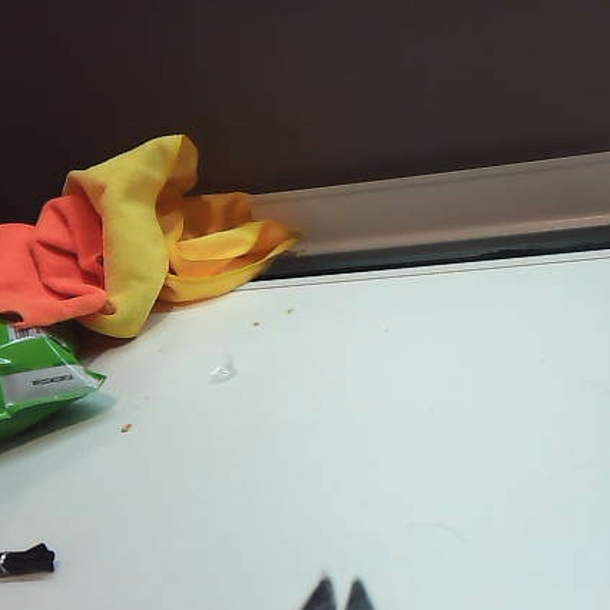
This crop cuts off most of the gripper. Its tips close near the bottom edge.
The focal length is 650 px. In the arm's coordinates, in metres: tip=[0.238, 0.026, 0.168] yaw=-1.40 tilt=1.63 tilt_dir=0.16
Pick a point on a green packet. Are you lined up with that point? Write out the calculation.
Green packet: pixel (0, 375)
Going straight down, the gripper lands: below the image
Gap right in the image ~ -0.267 m
Gap up in the image ~ 0.295 m
Image right, in the arm's axes = (cos(yaw), sin(yaw)) = (cos(-1.40), sin(-1.40)) = (0.170, -0.985)
Image up, in the arm's axes = (-sin(yaw), cos(yaw)) = (0.985, 0.170)
Move = gap right * image right + gap up * image up = -0.267 * (0.170, -0.985) + 0.295 * (0.985, 0.170) = (0.245, 0.313) m
New position = tip + move = (0.238, 0.026) + (0.245, 0.313) = (0.483, 0.339) m
Length of the move = sqrt(0.245**2 + 0.313**2) = 0.397 m
Lined up (within 0.02 m)? 0.397 >= 0.02, so no
